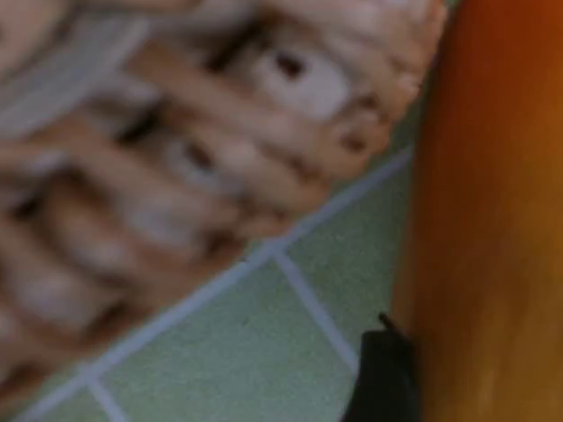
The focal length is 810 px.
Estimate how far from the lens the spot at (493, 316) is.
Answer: It's 0.103 meters away.
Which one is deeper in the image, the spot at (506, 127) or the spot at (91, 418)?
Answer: The spot at (91, 418) sits farther back.
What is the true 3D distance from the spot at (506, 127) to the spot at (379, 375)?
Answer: approx 0.036 meters
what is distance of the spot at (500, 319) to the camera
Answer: About 0.102 meters from the camera.
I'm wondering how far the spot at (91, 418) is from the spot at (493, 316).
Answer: Roughly 0.107 meters.
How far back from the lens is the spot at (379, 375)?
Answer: About 0.101 meters.
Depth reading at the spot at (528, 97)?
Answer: Looks like 0.104 meters.
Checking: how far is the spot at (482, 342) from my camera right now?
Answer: It's 0.103 meters away.
